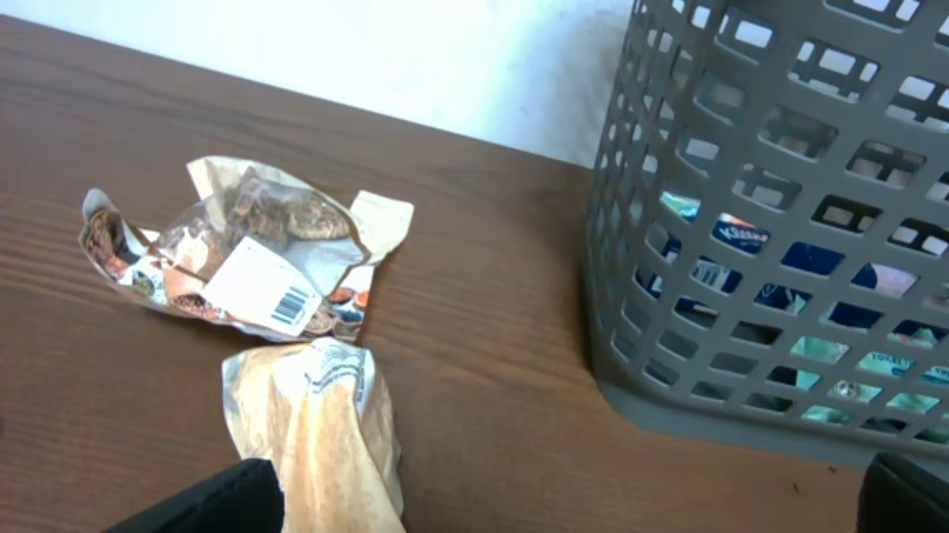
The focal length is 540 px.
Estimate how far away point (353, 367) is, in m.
0.22
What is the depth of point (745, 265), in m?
0.23
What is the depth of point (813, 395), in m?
0.28
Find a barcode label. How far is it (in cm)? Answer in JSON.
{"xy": [257, 288], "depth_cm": 27.2}
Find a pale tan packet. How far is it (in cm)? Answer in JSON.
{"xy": [305, 392], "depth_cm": 21.8}
